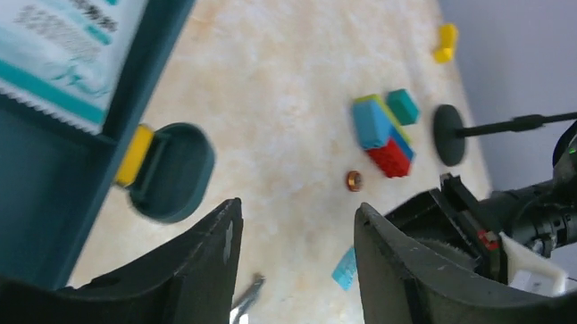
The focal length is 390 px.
In image coordinates, the gripper lies on the following side of the teal block at (403, 106): left.
Sliding the dark teal compartment tray at (13, 173) over to the teal block at (403, 106) would move it in the image in this vertical direction: up.
For the dark teal compartment tray at (13, 173) to get to the teal block at (403, 106), it must be dragged across the image to the right.
the dark teal compartment tray at (13, 173) is the destination; in depth from the camera, the teal block at (403, 106) goes closer
